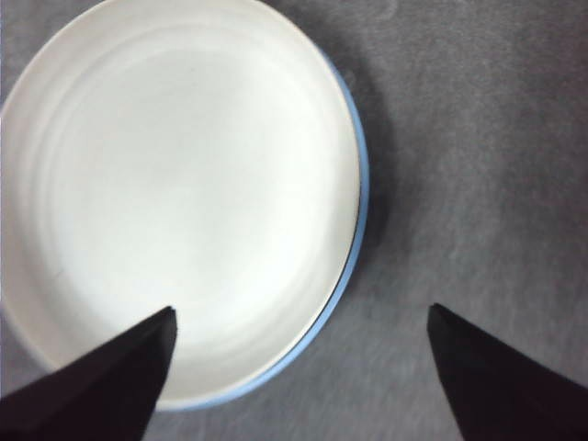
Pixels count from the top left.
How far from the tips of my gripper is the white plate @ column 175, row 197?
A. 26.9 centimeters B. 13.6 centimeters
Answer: B
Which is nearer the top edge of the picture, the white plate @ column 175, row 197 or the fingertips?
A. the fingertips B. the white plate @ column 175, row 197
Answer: B
